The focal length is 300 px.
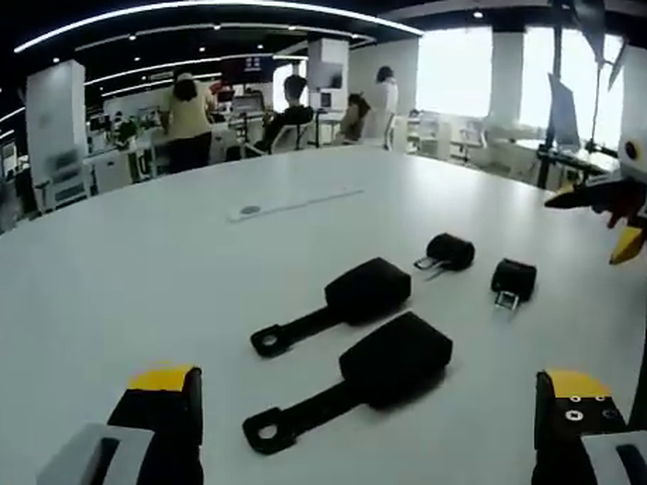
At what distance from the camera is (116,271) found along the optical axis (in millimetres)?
358

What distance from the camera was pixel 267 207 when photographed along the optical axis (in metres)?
0.564

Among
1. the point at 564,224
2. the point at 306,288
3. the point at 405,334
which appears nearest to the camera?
the point at 405,334

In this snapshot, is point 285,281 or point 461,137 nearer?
point 285,281

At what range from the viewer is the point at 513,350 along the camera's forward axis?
21.6cm

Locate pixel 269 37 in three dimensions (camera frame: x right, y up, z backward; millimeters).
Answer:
(-1173, 3899, -4722)

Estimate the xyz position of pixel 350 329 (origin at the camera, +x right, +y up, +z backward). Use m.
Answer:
(0.023, -0.080, -0.268)

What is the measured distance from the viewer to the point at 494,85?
333.5 cm

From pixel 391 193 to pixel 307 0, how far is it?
4.378 meters

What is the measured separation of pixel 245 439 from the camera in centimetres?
17.0

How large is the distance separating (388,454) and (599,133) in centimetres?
392.1

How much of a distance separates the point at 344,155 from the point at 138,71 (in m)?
5.927

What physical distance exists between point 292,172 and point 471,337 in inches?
26.72

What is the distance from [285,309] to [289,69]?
5883 millimetres

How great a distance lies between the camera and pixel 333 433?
6.87 inches

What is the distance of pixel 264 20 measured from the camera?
3.829m

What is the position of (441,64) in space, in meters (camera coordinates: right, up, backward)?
(1.843, 2.901, -3.937)

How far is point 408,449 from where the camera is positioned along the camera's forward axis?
0.514 ft

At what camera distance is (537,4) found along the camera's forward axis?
2.080 m

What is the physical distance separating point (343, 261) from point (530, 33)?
4.538m

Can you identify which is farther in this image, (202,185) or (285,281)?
(202,185)

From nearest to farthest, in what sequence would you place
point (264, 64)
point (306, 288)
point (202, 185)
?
1. point (306, 288)
2. point (202, 185)
3. point (264, 64)
